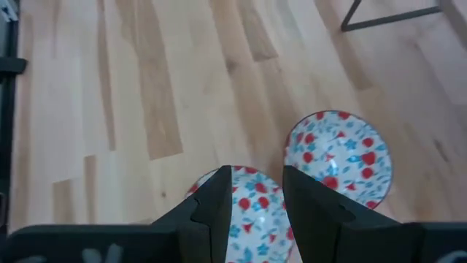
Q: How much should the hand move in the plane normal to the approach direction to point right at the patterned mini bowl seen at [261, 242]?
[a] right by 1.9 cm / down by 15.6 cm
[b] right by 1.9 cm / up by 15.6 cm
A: a
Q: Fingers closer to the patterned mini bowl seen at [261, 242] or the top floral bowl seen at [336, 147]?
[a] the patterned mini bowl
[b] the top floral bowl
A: a
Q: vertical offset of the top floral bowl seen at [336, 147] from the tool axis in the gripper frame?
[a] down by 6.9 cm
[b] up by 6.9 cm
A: a
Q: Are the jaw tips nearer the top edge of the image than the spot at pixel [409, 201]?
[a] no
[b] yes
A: b
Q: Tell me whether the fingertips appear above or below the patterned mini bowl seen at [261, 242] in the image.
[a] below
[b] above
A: b
